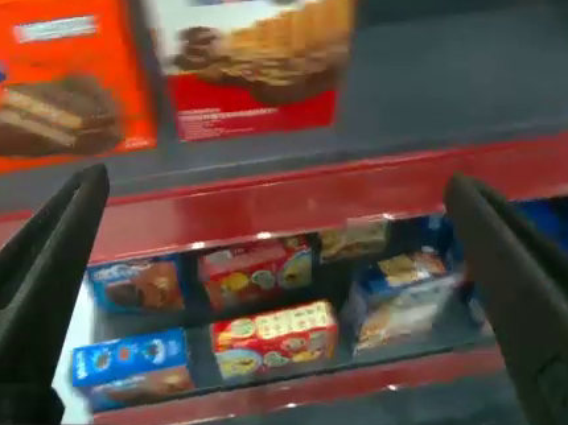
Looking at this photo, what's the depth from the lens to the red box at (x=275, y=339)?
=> 19.5 inches.
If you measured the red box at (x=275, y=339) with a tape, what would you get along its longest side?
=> 5.5 inches.
